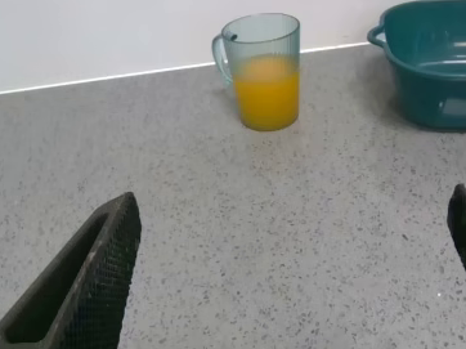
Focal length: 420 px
The distance from the camera to the orange-yellow liquid comes out to 44.2 cm.
The true width of the orange-yellow liquid is 7.0 cm.
